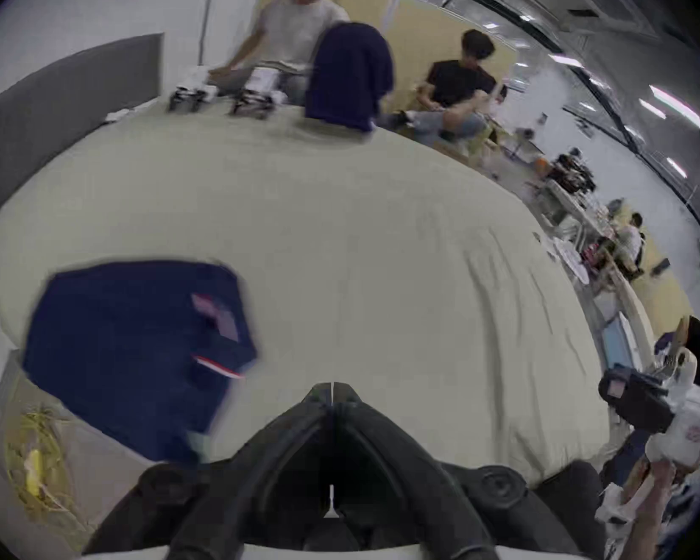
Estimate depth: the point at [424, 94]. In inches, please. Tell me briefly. About 50.0 inches from the camera.
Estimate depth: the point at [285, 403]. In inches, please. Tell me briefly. About 8.8 inches from the camera.
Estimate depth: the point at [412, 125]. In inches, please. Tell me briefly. About 43.9 inches from the camera.
